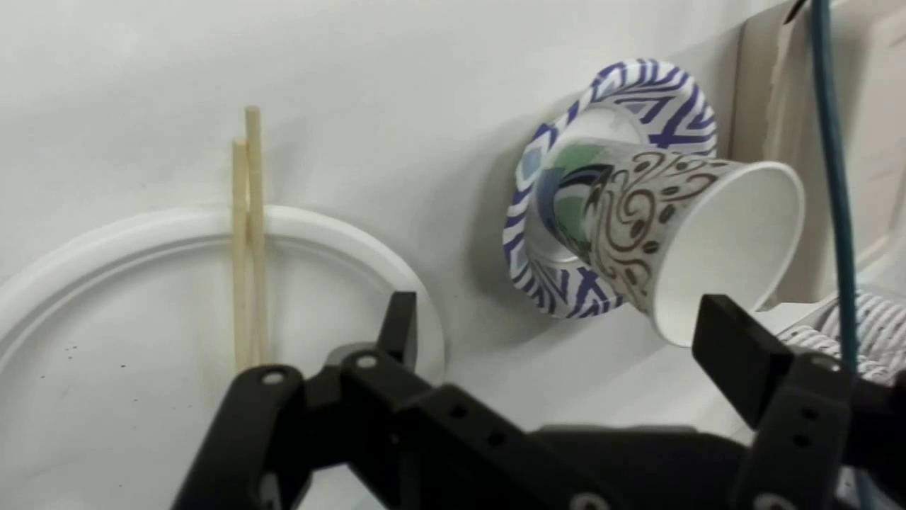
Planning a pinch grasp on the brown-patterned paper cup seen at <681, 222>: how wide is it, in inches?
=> About 3.1 inches.
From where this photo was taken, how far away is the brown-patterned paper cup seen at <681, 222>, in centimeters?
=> Depth: 20.0 centimeters.
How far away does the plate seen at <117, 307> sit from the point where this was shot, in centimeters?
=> Maybe 22.0 centimeters.
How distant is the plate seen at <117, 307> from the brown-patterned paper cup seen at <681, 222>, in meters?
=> It comes to 0.233 meters.
